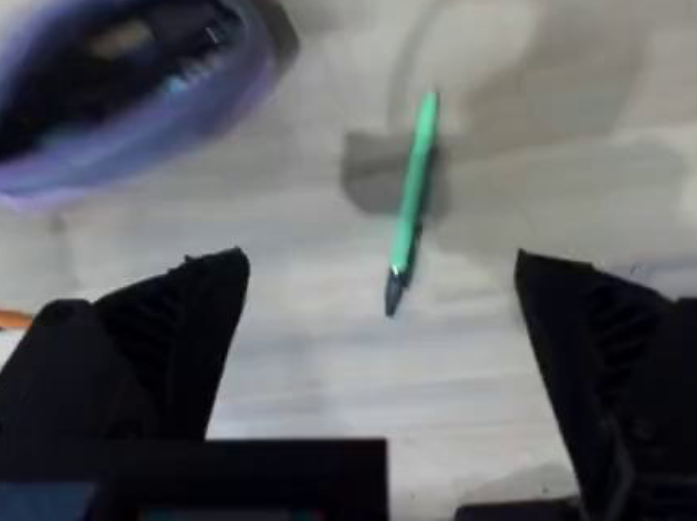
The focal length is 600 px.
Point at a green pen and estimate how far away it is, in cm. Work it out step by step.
Pixel: (411, 195)
Endpoints: (392, 317), (433, 92)
Span in pixels = √((433 - 392)² + (317 - 92)²) = 229 px
Actual span ≈ 14.5 cm
Depth = focal length × actual span / span in pixels = 600 × 14.5 / 229 = 38.0 cm
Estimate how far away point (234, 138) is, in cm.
37.4
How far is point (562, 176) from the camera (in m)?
0.347
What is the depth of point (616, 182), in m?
0.343
